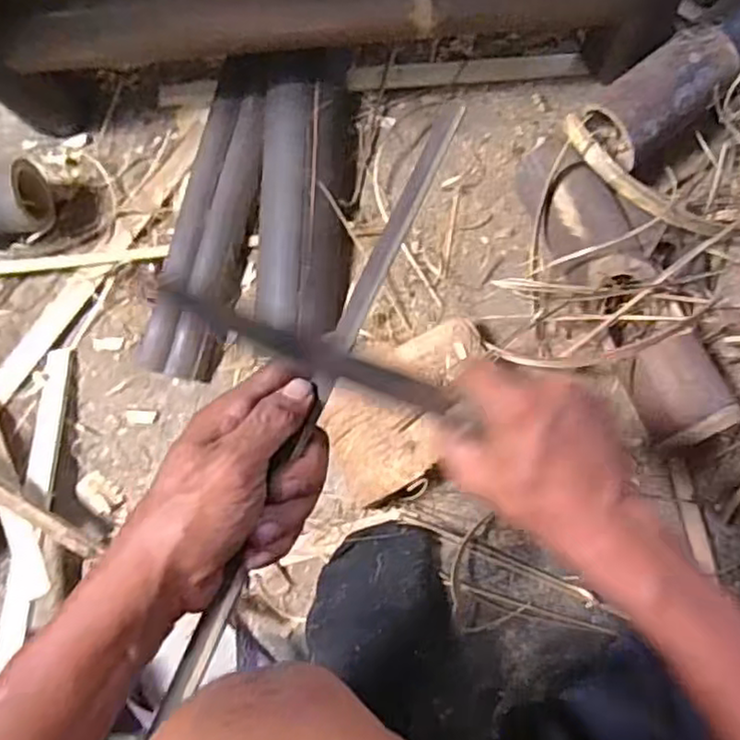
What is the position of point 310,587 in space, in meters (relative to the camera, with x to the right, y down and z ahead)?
(-0.048, 0.196, 0.617)

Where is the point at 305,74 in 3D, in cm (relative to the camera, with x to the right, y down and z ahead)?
(-5.8, -29.2, 66.8)

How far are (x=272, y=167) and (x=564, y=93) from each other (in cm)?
30.2

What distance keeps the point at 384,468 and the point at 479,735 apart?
245 mm

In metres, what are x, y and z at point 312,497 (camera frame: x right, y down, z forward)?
(-0.029, 0.070, 0.377)

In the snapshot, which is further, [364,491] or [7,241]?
[7,241]

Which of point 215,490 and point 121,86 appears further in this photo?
point 121,86

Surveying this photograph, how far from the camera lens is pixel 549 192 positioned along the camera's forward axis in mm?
589

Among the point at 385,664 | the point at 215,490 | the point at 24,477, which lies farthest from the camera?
the point at 24,477

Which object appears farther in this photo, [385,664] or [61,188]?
[61,188]

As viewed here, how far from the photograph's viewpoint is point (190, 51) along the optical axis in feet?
2.22

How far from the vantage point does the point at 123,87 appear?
0.71m

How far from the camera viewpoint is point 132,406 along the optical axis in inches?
26.34

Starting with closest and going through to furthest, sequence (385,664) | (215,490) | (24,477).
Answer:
(215,490) < (385,664) < (24,477)

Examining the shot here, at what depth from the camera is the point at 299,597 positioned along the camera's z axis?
616mm

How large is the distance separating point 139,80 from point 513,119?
37.7 centimetres

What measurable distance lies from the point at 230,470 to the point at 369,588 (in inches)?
11.18

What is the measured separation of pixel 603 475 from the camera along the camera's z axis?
34.5 cm

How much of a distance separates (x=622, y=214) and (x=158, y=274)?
447 mm

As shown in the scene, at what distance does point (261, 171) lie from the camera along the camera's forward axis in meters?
0.66

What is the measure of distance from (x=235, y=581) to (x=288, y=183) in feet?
1.31

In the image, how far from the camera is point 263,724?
192mm

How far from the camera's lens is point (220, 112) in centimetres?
67.4
